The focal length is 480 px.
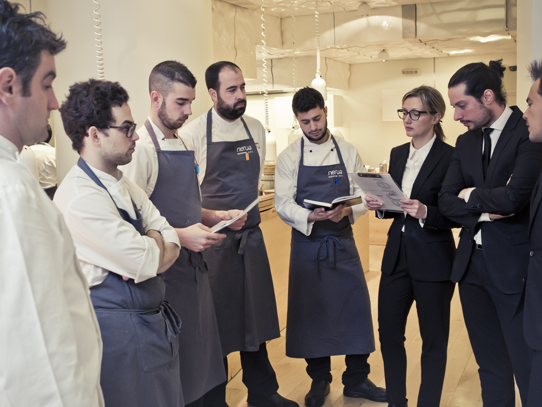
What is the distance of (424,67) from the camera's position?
8.60m

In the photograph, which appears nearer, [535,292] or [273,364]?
[535,292]

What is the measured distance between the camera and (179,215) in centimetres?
209

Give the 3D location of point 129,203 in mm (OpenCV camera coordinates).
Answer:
(-449, 1, 1574)

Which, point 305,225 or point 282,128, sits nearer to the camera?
point 305,225

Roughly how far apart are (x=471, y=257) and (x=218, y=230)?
110cm

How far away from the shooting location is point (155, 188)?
6.75 ft

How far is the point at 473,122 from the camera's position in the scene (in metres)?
2.01

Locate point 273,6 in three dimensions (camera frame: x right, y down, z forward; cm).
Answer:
(3, -217, 535)

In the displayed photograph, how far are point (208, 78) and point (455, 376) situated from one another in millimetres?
2297

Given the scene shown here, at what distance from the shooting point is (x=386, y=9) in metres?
5.74

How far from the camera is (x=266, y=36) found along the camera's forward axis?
5.76 m

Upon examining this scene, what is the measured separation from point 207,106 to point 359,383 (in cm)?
195

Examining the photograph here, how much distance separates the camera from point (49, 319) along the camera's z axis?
0.88m

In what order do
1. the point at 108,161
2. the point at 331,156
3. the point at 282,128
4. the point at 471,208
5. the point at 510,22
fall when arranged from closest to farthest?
the point at 108,161, the point at 471,208, the point at 331,156, the point at 510,22, the point at 282,128

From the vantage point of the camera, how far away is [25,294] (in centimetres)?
85

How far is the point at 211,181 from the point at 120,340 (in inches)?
45.4

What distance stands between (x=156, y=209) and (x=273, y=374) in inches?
54.2

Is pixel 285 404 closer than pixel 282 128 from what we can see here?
Yes

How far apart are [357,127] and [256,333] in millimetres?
7272

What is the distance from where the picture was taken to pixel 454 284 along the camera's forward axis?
7.43 ft

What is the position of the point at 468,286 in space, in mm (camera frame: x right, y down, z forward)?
(850, 358, 2049)

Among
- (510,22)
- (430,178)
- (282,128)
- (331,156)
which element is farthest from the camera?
(282,128)
